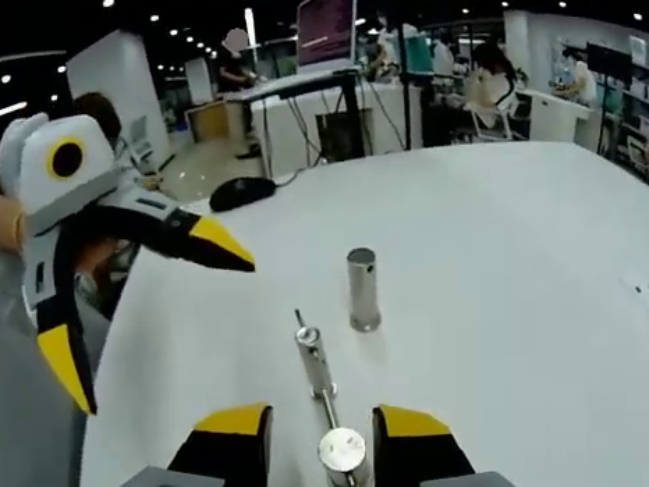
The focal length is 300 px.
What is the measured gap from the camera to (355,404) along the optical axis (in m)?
0.171

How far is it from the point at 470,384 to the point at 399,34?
1.873m

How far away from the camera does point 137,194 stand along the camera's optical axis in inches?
7.25

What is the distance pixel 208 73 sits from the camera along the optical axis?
4256 millimetres

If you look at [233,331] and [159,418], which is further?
[233,331]

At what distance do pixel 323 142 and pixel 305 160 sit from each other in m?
0.280

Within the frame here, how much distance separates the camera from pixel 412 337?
0.211 metres

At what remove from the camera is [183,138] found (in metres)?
4.615

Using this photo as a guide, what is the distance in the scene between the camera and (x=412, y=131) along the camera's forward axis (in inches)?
78.63

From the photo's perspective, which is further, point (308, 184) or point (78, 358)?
point (308, 184)

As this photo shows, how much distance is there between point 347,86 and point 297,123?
1.210 metres

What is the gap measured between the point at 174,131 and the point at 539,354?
552.1cm

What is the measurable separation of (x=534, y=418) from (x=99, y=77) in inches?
164.30

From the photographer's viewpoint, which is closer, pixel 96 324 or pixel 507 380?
pixel 507 380

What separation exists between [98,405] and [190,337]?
117 mm

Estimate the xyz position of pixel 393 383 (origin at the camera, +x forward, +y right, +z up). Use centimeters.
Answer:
(18.0, 4.8, -9.4)

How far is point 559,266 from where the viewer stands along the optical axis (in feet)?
0.807

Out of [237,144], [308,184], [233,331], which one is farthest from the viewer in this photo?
[237,144]

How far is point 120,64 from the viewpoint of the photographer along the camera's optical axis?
265.2 centimetres

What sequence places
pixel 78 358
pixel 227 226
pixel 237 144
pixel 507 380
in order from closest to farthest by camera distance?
pixel 78 358, pixel 507 380, pixel 227 226, pixel 237 144

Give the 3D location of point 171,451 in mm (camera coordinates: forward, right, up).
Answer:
(147, -106, -142)

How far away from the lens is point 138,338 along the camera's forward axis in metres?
0.242

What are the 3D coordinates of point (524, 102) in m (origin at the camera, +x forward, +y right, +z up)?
(2.558, 2.302, 1.720)
